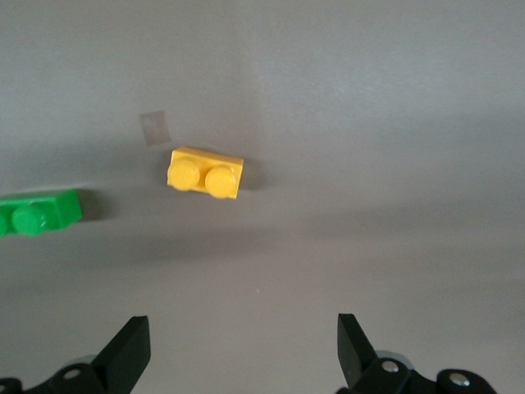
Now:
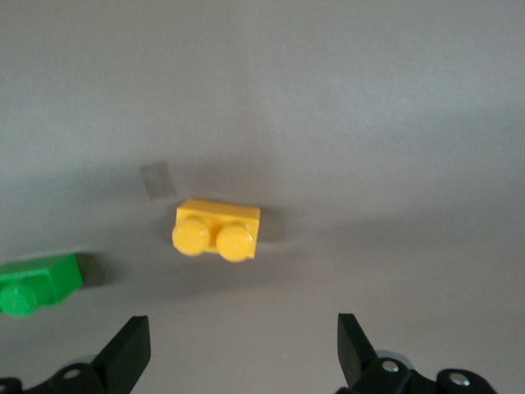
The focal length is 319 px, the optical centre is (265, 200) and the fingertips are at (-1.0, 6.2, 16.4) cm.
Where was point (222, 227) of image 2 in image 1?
[210, 169]
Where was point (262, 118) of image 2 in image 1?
[250, 79]
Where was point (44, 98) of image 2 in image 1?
[53, 43]
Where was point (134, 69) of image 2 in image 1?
[138, 23]
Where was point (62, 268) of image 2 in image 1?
[65, 200]
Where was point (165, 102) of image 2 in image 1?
[165, 56]
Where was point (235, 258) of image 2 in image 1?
[220, 196]
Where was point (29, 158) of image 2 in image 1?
[37, 99]
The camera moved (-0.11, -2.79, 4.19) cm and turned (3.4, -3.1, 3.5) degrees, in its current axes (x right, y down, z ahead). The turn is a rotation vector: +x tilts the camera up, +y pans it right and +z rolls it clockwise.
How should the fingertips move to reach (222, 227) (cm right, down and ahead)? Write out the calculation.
Match in image 1: (210, 169)
Lens distortion: small
Corrected for the turn = (210, 169) rotated by (-3.4, 3.1, -3.5) degrees = (227, 191)
Disparity in y = 191 − 227 = -36 px
Pixels from centre = 191 − 200 = -9 px
Depth = (focal length × move down − pixels from centre × move ahead) ÷ disparity = (319 × (-2.79) − (-9) × 4.19) ÷ (-36) = (-890.01 − (-37.71)) ÷ (-36) = -852.3 ÷ (-36) = 23.7 cm
Right of the camera = (x − centre x) × depth ÷ focal length = (222 − 265) × 23.7 ÷ 319 = -3.2 cm
Down from the camera = (y − centre y) × depth ÷ focal length = (227 − 200) × 23.7 ÷ 319 = 2.0 cm
Offset = (right, down, depth) − fingertips = (-3.2, 2.0, 23.7) − (-1.0, 6.2, 16.4) = (-2.2, -4.2, 7.3) cm
Would closing now pinch that exact spot? no
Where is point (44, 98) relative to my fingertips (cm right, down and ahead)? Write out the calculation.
Match in image 1: (53, 43)
Lens distortion: small
Corrected for the turn = (53, 43) rotated by (-3.4, 3.1, -3.5) degrees = (74, 82)
Disparity in x = 74 − 44 = 30 px
Pixels from centre = 74 − 265 = -191 px
Depth = (focal length × move right − pixels from centre × move ahead) ÷ disparity = (319 × (-0.11) − (-191) × 4.19) ÷ 30 = (-35.09 − (-800.29)) ÷ 30 = 765.2 ÷ 30 = 25.5 cm
Right of the camera ≈ -17.8 cm
Down from the camera ≈ -8.3 cm
Offset = (right, down, depth) − fingertips = (-17.8, -8.3, 25.5) − (-1.0, 6.2, 16.4) = (-16.8, -14.5, 9.1) cm
Would closing now pinch that exact spot? no
